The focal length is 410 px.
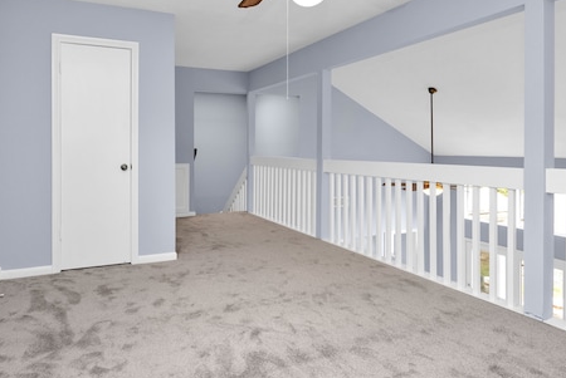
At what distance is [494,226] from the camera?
315 cm

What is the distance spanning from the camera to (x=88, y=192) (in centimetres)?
349

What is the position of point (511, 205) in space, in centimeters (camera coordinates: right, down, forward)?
(160, 10, 312)

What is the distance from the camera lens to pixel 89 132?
11.3 feet

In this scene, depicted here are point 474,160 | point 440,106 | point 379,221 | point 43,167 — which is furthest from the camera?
point 474,160

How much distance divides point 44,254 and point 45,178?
0.64m

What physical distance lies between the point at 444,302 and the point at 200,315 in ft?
5.46

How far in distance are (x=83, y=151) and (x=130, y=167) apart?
420mm

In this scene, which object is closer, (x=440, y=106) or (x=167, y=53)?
(x=167, y=53)

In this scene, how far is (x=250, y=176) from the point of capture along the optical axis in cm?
654

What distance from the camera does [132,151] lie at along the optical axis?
3.63 metres

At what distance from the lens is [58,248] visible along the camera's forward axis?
11.2 ft

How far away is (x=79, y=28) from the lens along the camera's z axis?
3.33 m

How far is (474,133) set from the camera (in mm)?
6274

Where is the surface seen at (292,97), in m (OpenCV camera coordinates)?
(0.16, -1.77, 7.91)

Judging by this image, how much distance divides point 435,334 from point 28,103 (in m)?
3.38

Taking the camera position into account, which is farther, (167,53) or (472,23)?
(167,53)

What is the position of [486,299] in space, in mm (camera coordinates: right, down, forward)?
(1393, 757, 3096)

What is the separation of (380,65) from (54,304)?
482 cm

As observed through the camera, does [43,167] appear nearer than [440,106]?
Yes

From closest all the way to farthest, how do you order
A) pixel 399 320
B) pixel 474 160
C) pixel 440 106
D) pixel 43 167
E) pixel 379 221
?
1. pixel 399 320
2. pixel 43 167
3. pixel 379 221
4. pixel 440 106
5. pixel 474 160

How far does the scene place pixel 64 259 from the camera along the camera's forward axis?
345 centimetres

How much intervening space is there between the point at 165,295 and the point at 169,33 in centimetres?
236
